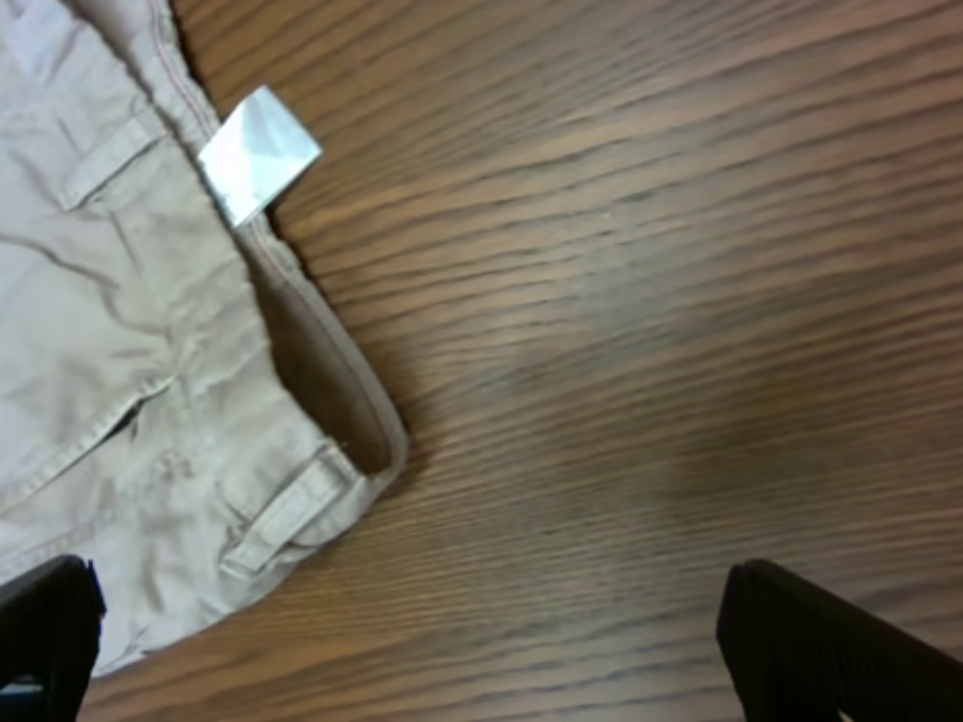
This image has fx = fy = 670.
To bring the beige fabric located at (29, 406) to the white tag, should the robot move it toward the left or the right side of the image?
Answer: right
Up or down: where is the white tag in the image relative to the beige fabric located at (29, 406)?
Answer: up
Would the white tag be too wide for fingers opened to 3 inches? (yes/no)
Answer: no
